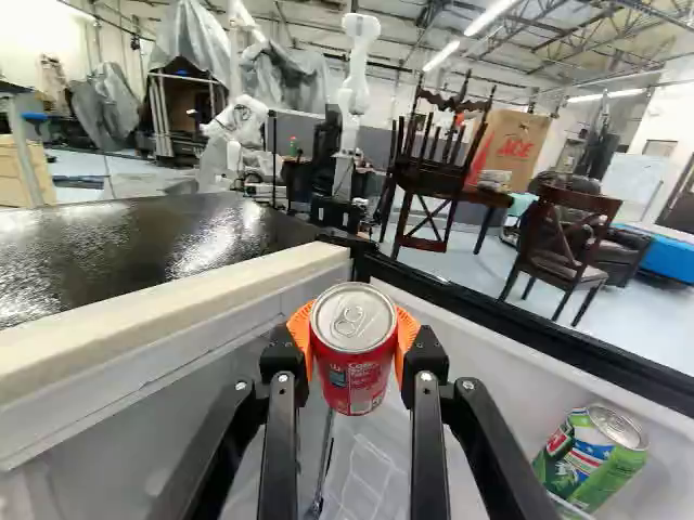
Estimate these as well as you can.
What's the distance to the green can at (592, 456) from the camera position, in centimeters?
23.0 cm
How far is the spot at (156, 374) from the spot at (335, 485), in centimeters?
49.8 cm
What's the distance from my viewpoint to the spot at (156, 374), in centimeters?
21.4 cm
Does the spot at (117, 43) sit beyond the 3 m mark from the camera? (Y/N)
Y
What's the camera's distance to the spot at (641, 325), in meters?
1.983 m
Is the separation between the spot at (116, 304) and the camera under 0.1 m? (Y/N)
N
